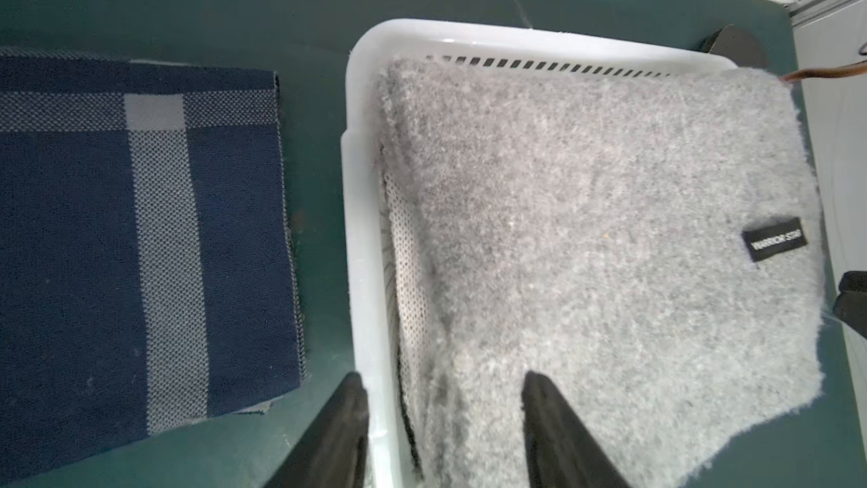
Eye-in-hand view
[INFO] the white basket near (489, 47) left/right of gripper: right
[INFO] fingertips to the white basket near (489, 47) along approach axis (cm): 17.4
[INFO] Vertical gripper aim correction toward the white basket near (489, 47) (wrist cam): up
